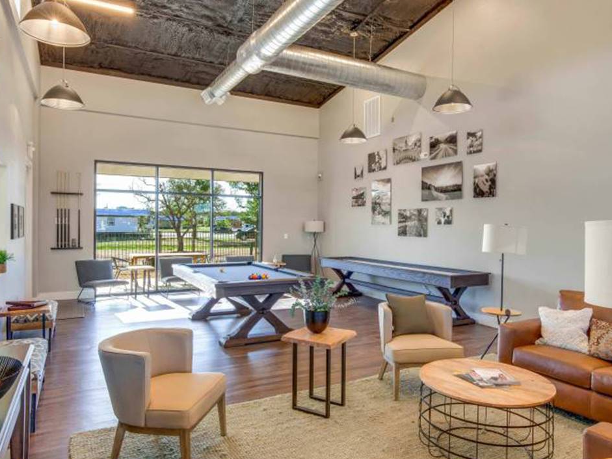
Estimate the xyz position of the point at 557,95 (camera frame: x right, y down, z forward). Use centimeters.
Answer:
(326, -173, 534)

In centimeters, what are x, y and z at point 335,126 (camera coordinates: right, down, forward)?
(72, -252, 1012)

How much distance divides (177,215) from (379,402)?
717 cm

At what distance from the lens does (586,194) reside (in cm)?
501

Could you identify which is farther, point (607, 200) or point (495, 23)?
point (495, 23)

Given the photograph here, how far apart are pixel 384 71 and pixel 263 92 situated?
3883 mm

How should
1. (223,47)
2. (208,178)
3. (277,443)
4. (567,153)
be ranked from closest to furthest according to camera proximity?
(277,443) → (567,153) → (223,47) → (208,178)

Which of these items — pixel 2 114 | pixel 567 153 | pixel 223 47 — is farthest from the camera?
pixel 223 47

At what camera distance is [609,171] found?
479 cm

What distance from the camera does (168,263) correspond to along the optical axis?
26.2 ft

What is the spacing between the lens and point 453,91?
16.9ft

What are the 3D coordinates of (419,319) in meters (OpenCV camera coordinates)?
(1.09, 0.86, 3.95)

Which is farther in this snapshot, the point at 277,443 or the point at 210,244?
the point at 210,244

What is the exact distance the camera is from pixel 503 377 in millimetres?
2638

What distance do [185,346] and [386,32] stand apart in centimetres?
691

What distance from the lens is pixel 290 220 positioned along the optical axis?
34.6 ft

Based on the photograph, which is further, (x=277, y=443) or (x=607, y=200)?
(x=607, y=200)

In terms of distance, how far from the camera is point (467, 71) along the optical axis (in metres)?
6.55

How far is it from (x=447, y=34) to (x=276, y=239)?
19.1ft

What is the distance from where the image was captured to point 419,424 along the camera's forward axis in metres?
2.80

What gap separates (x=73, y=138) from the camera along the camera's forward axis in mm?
8309

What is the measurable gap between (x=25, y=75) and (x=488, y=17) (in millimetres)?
6839

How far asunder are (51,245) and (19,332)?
11.9 feet
